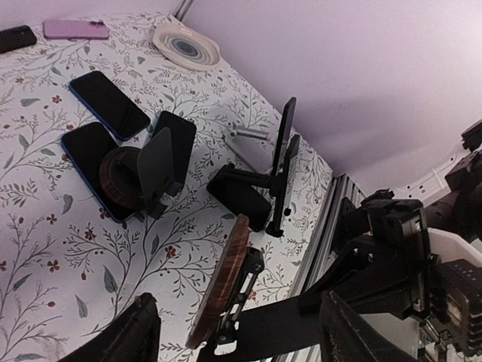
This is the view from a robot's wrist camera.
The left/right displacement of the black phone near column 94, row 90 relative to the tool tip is 23.4 cm to the left.
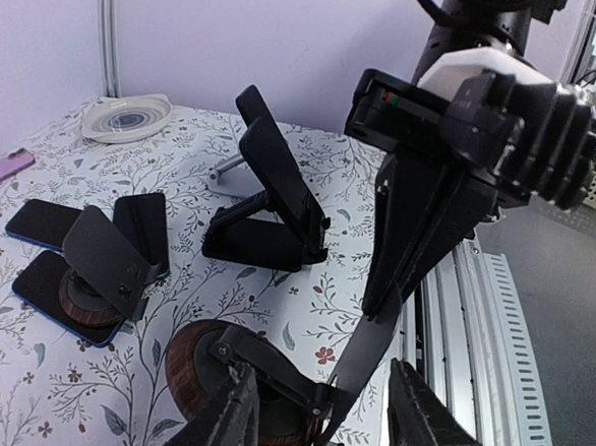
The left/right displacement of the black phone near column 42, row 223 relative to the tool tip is 35.8 cm to the left.
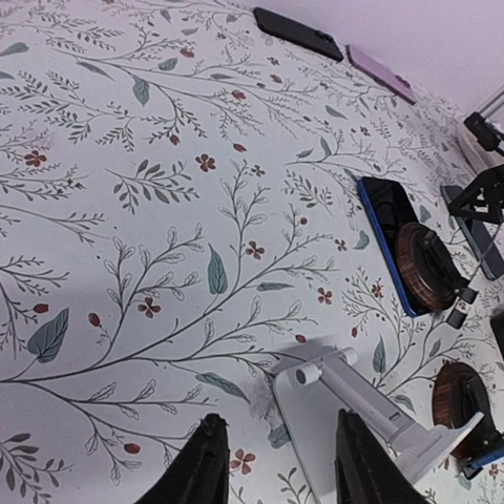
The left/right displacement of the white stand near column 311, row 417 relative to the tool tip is 1.8 cm to the right.
